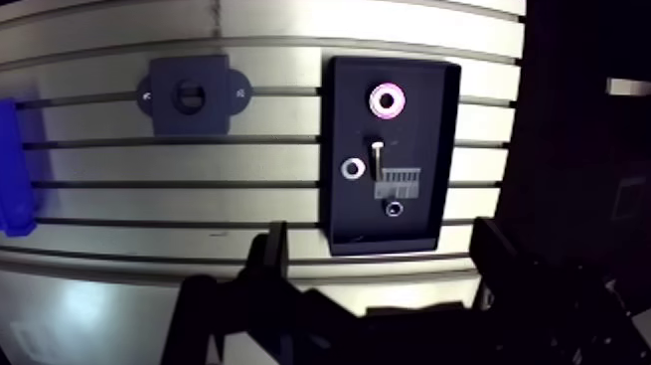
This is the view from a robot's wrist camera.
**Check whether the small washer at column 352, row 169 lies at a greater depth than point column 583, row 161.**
No

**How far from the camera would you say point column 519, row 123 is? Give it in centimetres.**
Somewhere near 141.1 centimetres.

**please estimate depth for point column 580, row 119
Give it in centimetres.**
145.4 centimetres from the camera.

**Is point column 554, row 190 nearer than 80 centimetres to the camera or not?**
No

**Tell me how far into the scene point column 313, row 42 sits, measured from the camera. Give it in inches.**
Close to 14.0 inches.

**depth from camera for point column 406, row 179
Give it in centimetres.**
The camera is 41.1 centimetres from point column 406, row 179.

